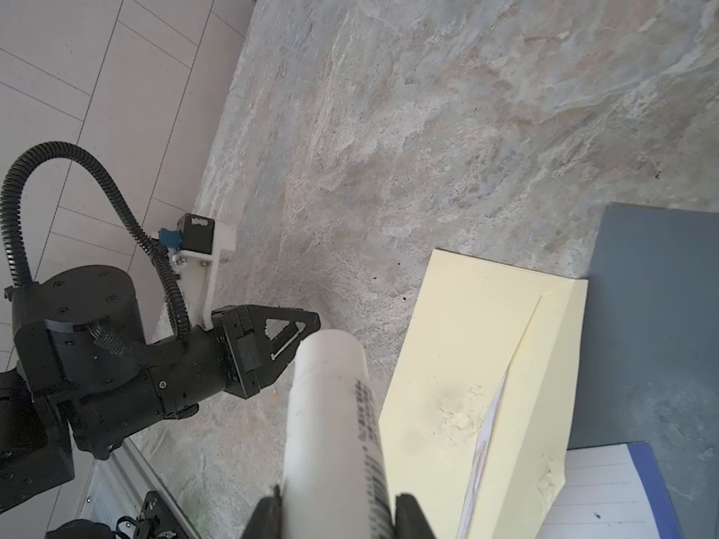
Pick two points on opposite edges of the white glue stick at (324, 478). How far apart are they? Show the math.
True size ≈ 2.3 cm
Edge pixels: (283, 478), (385, 478)
Size in pixels = 385 - 283 = 102 px
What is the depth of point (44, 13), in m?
0.563
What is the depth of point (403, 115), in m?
0.419
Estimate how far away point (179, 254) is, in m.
0.343
